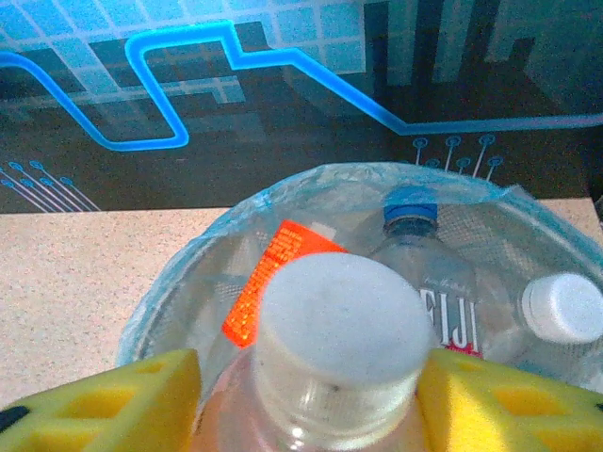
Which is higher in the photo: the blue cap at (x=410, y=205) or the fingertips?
The blue cap at (x=410, y=205).

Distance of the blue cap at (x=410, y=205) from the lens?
~23.4 centimetres.

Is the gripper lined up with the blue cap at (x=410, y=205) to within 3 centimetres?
No.

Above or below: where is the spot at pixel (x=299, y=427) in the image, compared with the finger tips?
Below.

